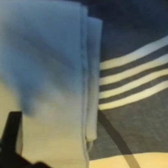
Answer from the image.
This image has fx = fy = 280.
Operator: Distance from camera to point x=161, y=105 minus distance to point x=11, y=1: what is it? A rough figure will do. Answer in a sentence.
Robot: Measured from the camera, point x=161, y=105 sits behind point x=11, y=1 by 45 millimetres.
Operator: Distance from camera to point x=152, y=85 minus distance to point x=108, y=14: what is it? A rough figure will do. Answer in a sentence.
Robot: Measured from the camera, point x=152, y=85 sits behind point x=108, y=14 by 27 millimetres.
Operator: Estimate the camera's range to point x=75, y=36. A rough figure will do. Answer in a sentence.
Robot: Point x=75, y=36 sits 153 millimetres from the camera.
